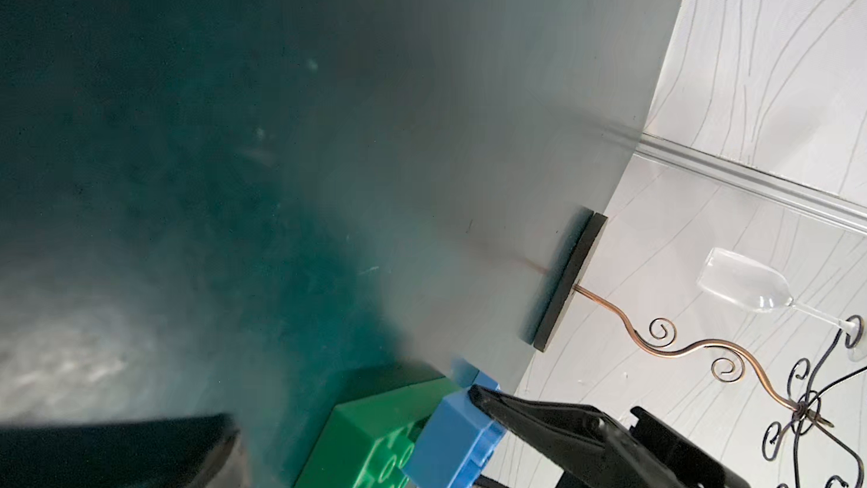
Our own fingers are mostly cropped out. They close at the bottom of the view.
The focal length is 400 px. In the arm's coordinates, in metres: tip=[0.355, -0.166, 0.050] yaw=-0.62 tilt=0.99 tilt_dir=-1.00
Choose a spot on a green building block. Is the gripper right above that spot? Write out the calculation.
Green building block: at (350, 479)
Spot straight below the gripper: (309, 371)
Gap right in the image ≈ -0.008 m, after correcting for the viewing angle (in raw pixels, the point is right of the landing spot)
Gap up in the image ≈ -0.035 m
Image right, in the arm's axes = (cos(yaw), sin(yaw)) = (cos(-0.62), sin(-0.62)) = (0.814, -0.581)
Image up, in the arm's axes = (-sin(yaw), cos(yaw)) = (0.581, 0.814)
Move = gap right · image right + gap up · image up = -0.008 · (0.814, -0.581) + (-0.035) · (0.581, 0.814) = (-0.027, -0.024) m
New position = tip + move = (0.355, -0.166) + (-0.027, -0.024) = (0.328, -0.190) m
Length of the move = √((-0.027)² + (-0.024)²) = 0.036 m
Lined up (within 0.02 m)? 0.036 ≥ 0.02, so no
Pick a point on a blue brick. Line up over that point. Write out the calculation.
Blue brick: at (460, 437)
Spot straight below the gripper: (309, 371)
Gap right in the image ≈ 0.027 m
Gap up in the image ≈ -0.050 m
Image right, in the arm's axes = (cos(yaw), sin(yaw)) = (cos(-0.62), sin(-0.62)) = (0.814, -0.581)
Image up, in the arm's axes = (-sin(yaw), cos(yaw)) = (0.581, 0.814)
Move = gap right · image right + gap up · image up = 0.027 · (0.814, -0.581) + (-0.050) · (0.581, 0.814) = (-0.007, -0.056) m
New position = tip + move = (0.355, -0.166) + (-0.007, -0.056) = (0.348, -0.222) m
Length of the move = √((-0.007)² + (-0.056)²) = 0.056 m
Already lined up (within 0.02 m)? 0.056 ≥ 0.02, so no
